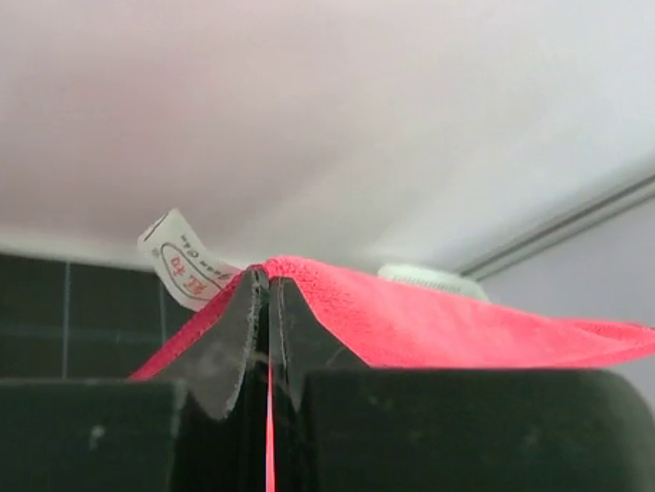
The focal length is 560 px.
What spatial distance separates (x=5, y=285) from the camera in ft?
1.748

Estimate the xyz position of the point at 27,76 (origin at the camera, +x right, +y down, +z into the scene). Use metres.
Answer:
(-0.213, -0.120, 0.376)

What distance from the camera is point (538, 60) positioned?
0.496 metres

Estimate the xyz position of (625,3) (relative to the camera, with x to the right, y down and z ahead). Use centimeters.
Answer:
(23.8, -19.4, 45.6)

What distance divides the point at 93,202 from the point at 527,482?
21.85 inches

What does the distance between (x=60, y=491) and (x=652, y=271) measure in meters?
0.849

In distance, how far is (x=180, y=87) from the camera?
1.387ft

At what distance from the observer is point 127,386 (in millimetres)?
34

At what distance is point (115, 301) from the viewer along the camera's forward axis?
0.604 metres

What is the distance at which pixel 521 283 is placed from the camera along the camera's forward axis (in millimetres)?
886

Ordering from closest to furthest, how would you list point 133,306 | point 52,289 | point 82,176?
point 82,176 → point 52,289 → point 133,306

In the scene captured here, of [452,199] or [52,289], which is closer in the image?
[52,289]

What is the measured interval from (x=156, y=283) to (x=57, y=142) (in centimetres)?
24.4

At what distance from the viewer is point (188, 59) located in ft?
1.309

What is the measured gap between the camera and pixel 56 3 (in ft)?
1.084

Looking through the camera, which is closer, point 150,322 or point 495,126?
point 495,126

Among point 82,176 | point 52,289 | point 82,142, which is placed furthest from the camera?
point 52,289

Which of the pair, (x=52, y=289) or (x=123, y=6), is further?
(x=52, y=289)

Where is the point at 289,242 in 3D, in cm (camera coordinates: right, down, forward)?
(-4.8, -0.5, 70.5)

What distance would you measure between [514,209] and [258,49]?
480mm

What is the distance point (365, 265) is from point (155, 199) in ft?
1.206

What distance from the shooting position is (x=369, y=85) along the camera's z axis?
18.61 inches

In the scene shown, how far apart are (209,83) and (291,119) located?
0.088 meters
